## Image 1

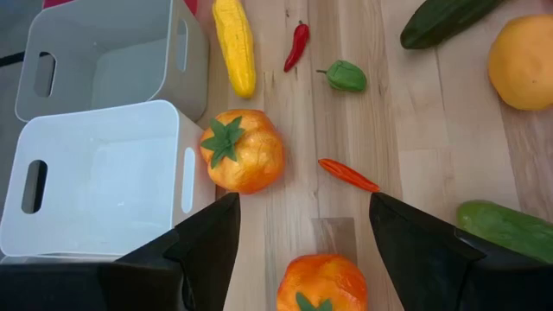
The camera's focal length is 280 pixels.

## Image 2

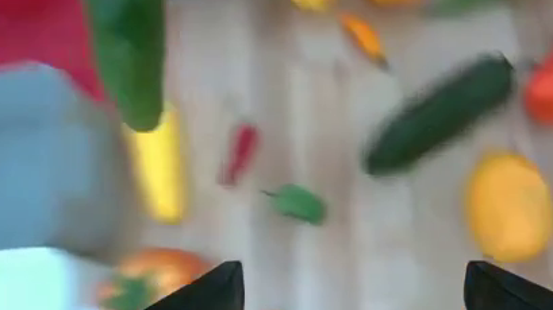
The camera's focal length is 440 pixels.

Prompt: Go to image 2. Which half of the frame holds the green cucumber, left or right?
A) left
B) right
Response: B)

